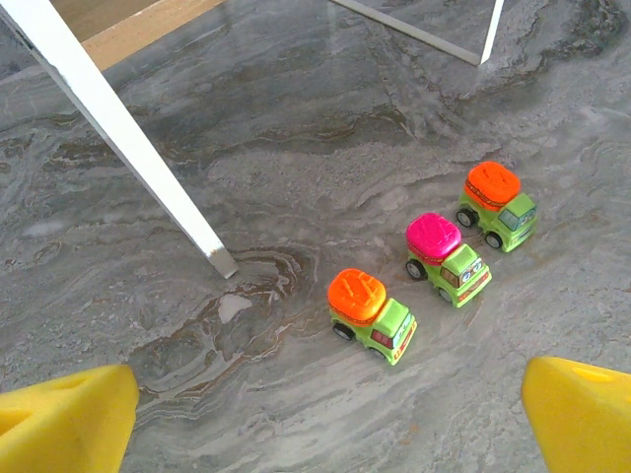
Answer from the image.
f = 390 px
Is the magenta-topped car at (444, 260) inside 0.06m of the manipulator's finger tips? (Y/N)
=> N
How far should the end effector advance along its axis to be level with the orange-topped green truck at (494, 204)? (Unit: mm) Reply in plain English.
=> The along-axis distance from the fingertips to the orange-topped green truck at (494, 204) works out to 148mm.
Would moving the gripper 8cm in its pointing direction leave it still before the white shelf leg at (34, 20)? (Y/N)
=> N
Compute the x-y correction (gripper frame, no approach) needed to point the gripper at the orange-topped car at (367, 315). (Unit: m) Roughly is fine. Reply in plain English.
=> The in-plane displacement from the gripper axis to the orange-topped car at (367, 315) amounts to 0.02m to the right and 0.05m down.
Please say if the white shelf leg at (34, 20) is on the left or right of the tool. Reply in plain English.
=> Aligning the TCP with the white shelf leg at (34, 20) requires a shift to the left.
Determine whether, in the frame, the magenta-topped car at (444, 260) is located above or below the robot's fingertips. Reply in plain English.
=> The magenta-topped car at (444, 260) appears above the robot's fingertips in the frame.
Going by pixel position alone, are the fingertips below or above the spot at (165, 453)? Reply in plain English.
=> In the camera image, the fingertips are above the spot at (165, 453).
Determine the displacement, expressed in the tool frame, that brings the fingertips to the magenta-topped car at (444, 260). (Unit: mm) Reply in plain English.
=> In the end effector's own frame, reaching the magenta-topped car at (444, 260) takes a move of 66mm to the right, 33mm down and 120mm forward.
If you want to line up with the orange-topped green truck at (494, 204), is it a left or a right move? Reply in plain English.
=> From the hand's current position, the orange-topped green truck at (494, 204) is to the right.
